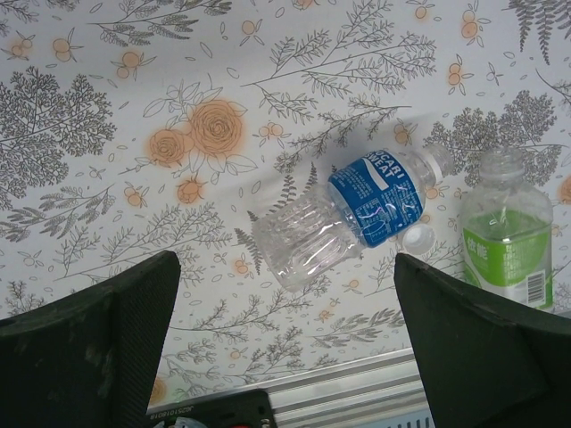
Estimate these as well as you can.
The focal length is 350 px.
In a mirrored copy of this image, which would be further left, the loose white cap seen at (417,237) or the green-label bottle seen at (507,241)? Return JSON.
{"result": "the green-label bottle"}
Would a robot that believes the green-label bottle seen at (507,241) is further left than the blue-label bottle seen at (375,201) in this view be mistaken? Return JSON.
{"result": "yes"}
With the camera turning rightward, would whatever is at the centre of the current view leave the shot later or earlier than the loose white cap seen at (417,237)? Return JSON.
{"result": "earlier"}
